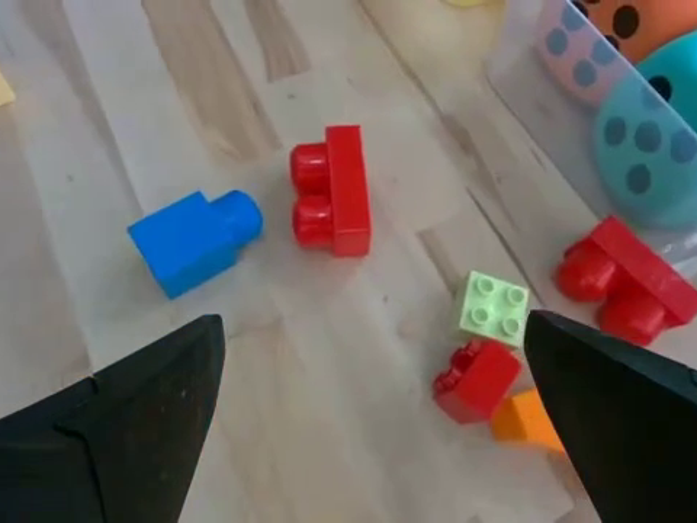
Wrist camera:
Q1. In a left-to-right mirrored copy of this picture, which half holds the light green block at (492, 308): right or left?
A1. left

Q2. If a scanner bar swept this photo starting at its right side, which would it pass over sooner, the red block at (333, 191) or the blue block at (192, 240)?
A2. the red block

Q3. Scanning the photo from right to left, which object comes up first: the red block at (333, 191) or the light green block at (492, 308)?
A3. the light green block

